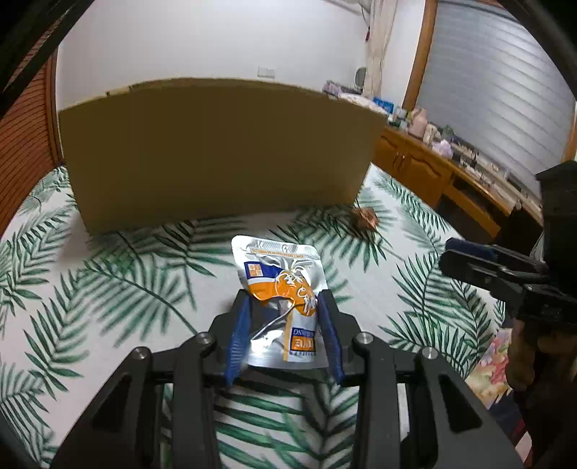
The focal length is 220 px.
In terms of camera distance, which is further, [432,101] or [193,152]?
[432,101]

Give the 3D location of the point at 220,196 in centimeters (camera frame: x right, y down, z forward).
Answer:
(-5.9, -3.9, 18.9)

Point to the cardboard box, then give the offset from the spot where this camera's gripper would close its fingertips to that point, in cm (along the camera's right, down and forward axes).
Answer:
(216,152), offset (-5.4, -10.3, 2.8)

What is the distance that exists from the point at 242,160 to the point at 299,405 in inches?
7.09

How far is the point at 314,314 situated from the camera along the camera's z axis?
11.6 cm

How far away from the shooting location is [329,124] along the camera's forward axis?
6.95 inches

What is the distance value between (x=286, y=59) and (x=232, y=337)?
225.0cm

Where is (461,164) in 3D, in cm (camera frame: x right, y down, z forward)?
(123.9, -53.2, 114.4)

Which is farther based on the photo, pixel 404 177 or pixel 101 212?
pixel 404 177

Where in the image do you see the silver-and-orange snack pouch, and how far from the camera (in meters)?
(280, 274), 0.125 meters

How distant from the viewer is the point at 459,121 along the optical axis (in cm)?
114.1

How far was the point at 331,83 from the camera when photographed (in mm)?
1747

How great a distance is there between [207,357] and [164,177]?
5.59 inches

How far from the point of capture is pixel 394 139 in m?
1.31

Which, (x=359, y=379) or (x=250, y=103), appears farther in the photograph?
(x=250, y=103)

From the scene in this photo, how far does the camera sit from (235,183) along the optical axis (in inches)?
7.36

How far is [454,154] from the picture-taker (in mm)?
1164

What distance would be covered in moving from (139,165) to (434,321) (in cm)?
27.7

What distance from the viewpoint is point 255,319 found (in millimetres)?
108
